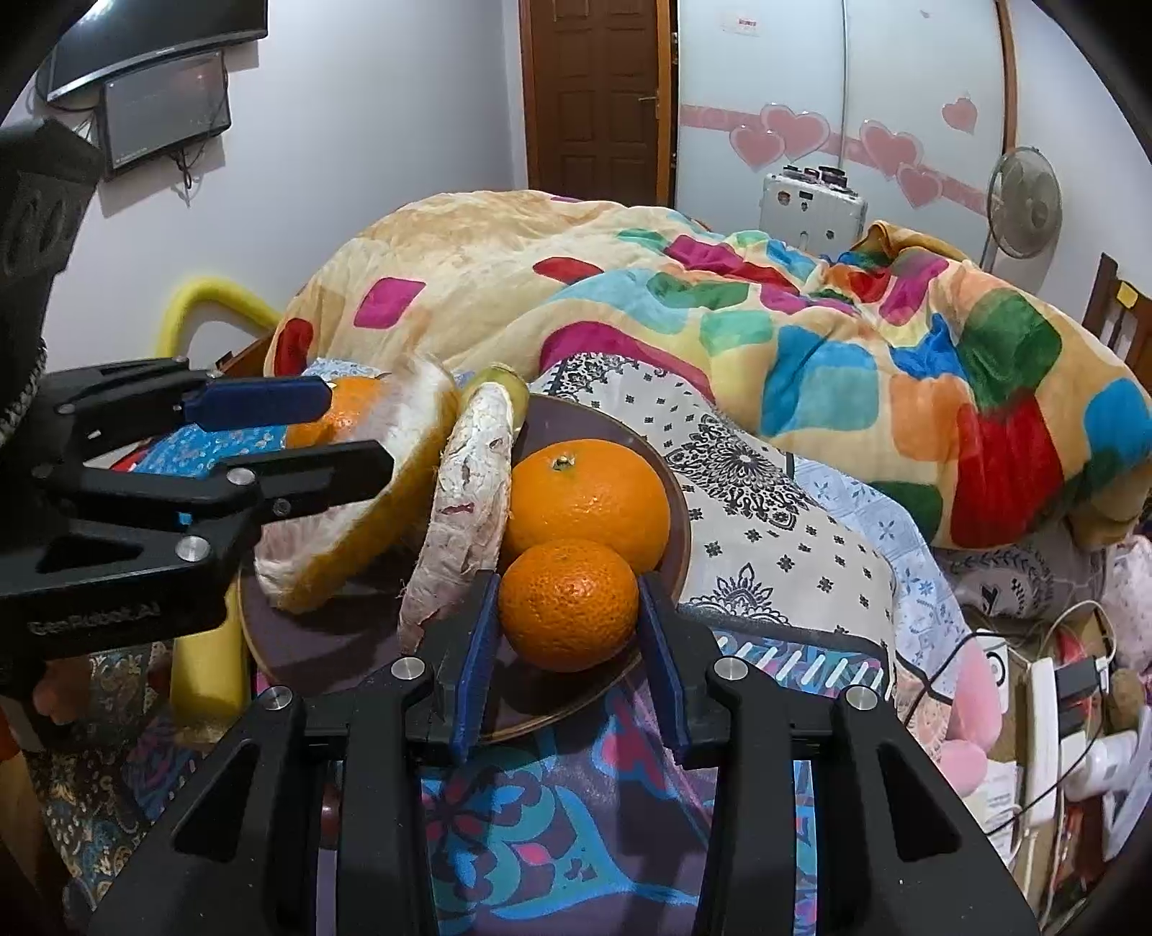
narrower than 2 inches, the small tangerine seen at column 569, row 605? yes
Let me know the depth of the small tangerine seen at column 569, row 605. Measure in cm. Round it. about 10 centimetres
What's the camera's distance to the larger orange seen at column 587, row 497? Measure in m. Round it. about 0.14 metres
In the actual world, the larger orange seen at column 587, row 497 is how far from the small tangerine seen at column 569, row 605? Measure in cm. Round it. about 5 centimetres
